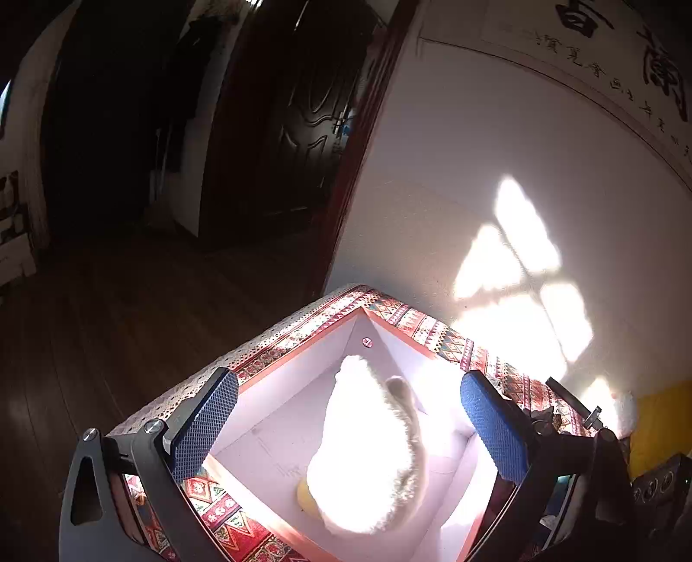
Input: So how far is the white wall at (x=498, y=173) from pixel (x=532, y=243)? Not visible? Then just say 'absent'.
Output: 21.5 centimeters
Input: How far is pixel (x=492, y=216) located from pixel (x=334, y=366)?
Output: 58.3 centimeters
